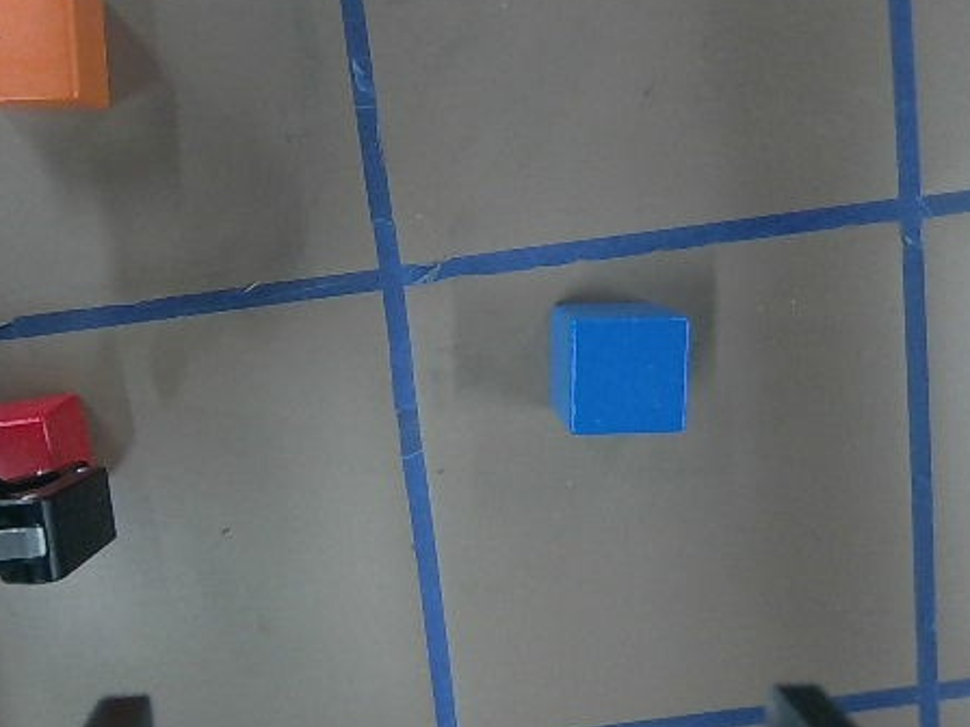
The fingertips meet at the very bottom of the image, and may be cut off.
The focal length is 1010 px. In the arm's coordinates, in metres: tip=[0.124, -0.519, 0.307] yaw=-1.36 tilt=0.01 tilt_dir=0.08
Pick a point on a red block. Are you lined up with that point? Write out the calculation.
Red block: at (40, 435)
Spot straight below the gripper: (406, 407)
Error right in the image ≈ -0.155 m
Error up in the image ≈ -0.001 m
Image right, in the arm's axes = (cos(yaw), sin(yaw)) = (cos(-1.36), sin(-1.36)) = (0.209, -0.978)
Image up, in the arm's axes = (-sin(yaw), cos(yaw)) = (0.978, 0.209)
Move = error right · image right + error up · image up = -0.155 · (0.209, -0.978) + (-0.001) · (0.978, 0.209) = (-0.033, 0.151) m
Target = tip + move = (0.124, -0.519) + (-0.033, 0.151) = (0.091, -0.368) m
Distance to move = √((-0.033)² + 0.151²) = 0.155 m
Lined up (within 0.02 m)? 0.155 ≥ 0.02, so no
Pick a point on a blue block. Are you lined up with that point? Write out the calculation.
Blue block: at (618, 351)
Spot straight below the gripper: (406, 407)
Error right in the image ≈ 0.087 m
Error up in the image ≈ 0.029 m
Image right, in the arm's axes = (cos(yaw), sin(yaw)) = (cos(-1.36), sin(-1.36)) = (0.209, -0.978)
Image up, in the arm's axes = (-sin(yaw), cos(yaw)) = (0.978, 0.209)
Move = error right · image right + error up · image up = 0.087 · (0.209, -0.978) + 0.029 · (0.978, 0.209) = (0.047, -0.079) m
Target = tip + move = (0.124, -0.519) + (0.047, -0.079) = (0.171, -0.598) m
Distance to move = √(0.047² + (-0.079)²) = 0.092 m
Lined up (within 0.02 m)? 0.092 ≥ 0.02, so no
